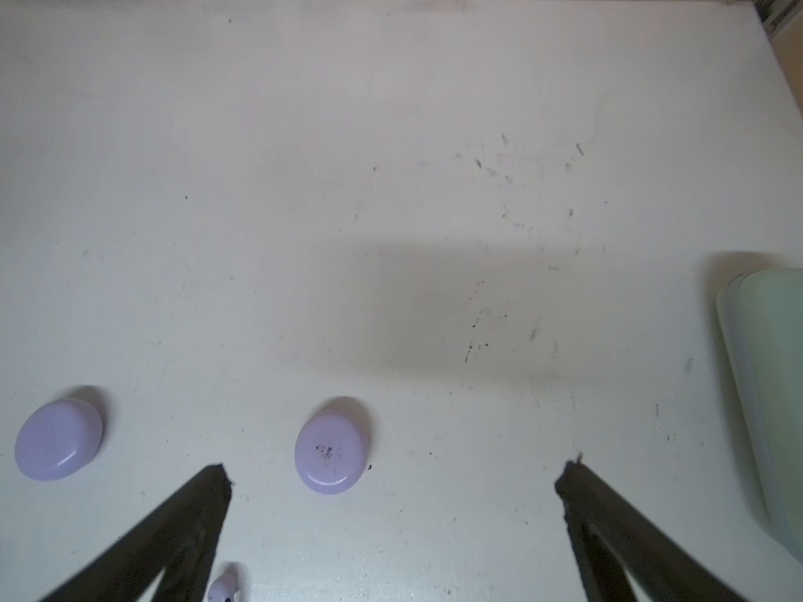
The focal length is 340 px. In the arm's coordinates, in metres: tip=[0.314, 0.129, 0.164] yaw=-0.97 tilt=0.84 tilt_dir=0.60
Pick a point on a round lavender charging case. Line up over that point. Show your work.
Round lavender charging case: at (58, 437)
Going straight down, the gripper lands at: (389, 453)
Offset right in the picture ≈ -0.220 m
Offset up in the picture ≈ 0.010 m
Picture right, in the arm's axes = (cos(yaw), sin(yaw)) = (cos(-0.97), sin(-0.97)) = (0.565, -0.825)
Picture up, in the arm's axes = (-sin(yaw), cos(yaw)) = (0.825, 0.565)
Move = offset right · picture right + offset up · picture up = -0.220 · (0.565, -0.825) + 0.010 · (0.825, 0.565) = (-0.116, 0.187) m
Goal = tip + move = (0.314, 0.129) + (-0.116, 0.187) = (0.198, 0.316) m
Distance to move = √((-0.116)² + 0.187²) = 0.220 m
Lined up before the move (within 0.02 m)? 0.220 ≥ 0.02, so no
